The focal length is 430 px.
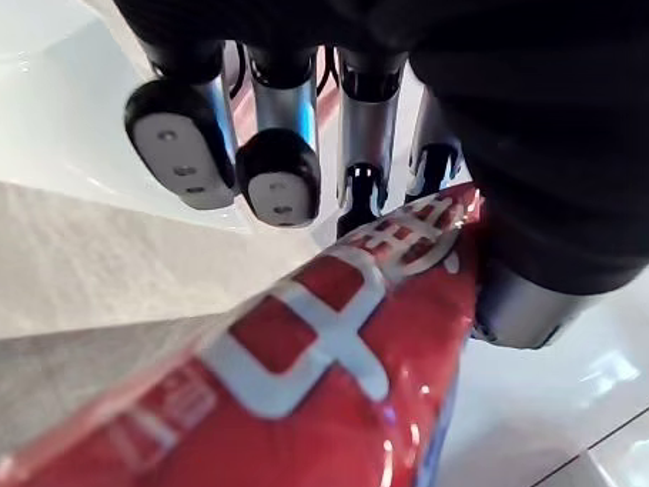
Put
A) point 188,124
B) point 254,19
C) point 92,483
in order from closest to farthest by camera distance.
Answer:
point 92,483 < point 254,19 < point 188,124

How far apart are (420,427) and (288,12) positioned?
6.8 centimetres

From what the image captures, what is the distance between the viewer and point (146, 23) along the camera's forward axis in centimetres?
7.6

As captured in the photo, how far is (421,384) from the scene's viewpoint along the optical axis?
0.213ft

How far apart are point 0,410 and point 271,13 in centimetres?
16.1

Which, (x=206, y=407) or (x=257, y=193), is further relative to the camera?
(x=257, y=193)

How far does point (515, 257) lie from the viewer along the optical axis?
0.080 meters

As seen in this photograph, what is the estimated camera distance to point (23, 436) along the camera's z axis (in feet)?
0.587

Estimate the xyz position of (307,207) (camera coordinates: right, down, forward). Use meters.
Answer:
(-0.005, -0.010, 0.127)

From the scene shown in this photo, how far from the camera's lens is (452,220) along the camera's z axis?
0.312 feet

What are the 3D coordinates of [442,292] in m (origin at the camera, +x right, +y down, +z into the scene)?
(0.022, 0.009, 0.080)

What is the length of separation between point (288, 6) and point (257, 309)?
0.049m

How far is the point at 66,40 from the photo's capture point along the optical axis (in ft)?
1.439

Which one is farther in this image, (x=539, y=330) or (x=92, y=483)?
(x=539, y=330)

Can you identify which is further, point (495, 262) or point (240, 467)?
point (495, 262)

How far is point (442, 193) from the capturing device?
107mm

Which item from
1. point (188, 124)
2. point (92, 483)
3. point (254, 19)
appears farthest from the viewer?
point (188, 124)

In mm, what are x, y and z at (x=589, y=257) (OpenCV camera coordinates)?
(44, 2, 69)

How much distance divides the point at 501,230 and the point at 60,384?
169 millimetres

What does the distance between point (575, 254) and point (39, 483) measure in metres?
0.079

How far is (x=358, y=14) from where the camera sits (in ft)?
0.195

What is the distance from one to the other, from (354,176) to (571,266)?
69 millimetres

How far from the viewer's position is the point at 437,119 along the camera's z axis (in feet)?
0.379
